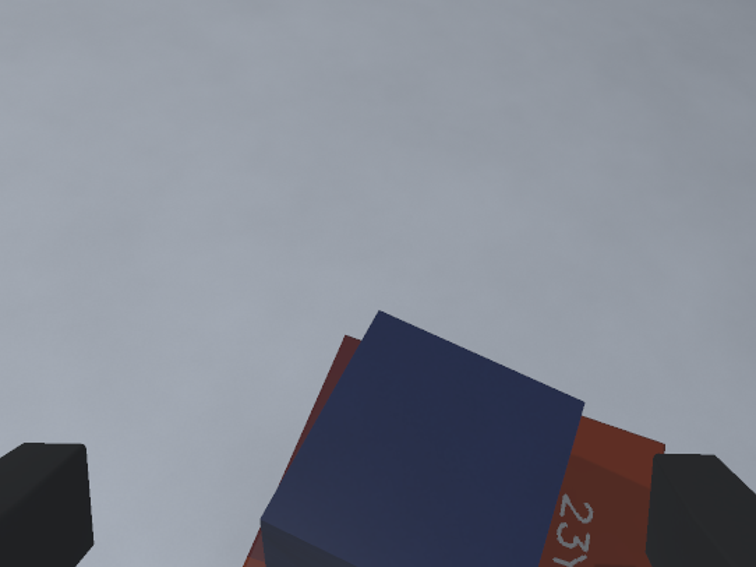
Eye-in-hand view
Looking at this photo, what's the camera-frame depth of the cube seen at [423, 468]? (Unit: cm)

12.1 cm

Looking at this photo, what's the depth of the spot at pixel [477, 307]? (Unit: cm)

28.9 cm

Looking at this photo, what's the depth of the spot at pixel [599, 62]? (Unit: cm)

41.4 cm

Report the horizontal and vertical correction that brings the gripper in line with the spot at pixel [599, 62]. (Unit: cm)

right 10.5 cm; up 9.0 cm

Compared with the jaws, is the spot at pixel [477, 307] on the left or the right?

right

